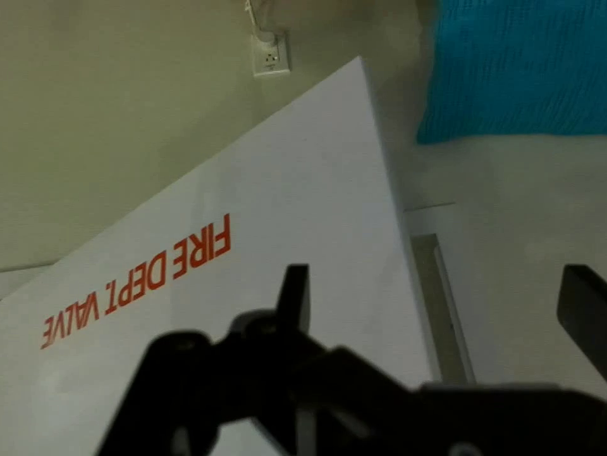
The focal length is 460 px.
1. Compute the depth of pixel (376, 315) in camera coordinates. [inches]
11.1
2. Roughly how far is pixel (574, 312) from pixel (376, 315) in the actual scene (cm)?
14.8
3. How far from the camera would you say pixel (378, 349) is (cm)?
27.3
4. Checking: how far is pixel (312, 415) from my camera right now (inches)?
3.8
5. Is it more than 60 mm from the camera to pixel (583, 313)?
yes
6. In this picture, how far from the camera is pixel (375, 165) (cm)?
32.3
